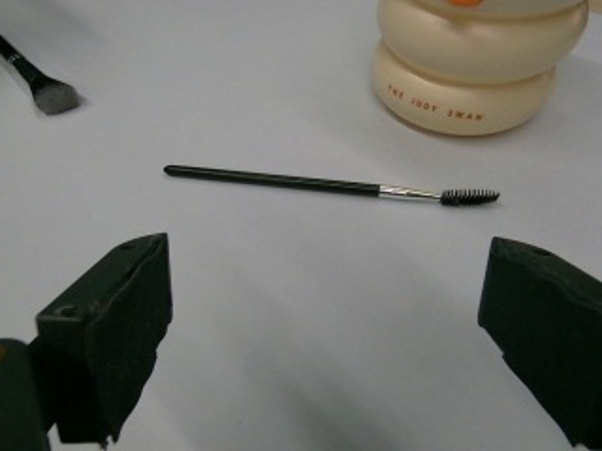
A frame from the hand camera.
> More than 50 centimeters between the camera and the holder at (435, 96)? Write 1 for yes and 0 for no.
0
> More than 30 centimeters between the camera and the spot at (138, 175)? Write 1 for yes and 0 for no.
0
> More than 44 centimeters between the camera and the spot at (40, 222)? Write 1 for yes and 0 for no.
0
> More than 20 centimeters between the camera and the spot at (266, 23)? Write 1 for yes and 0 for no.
1
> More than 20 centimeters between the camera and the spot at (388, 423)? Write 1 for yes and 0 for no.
0
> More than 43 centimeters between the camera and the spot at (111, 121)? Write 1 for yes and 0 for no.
0
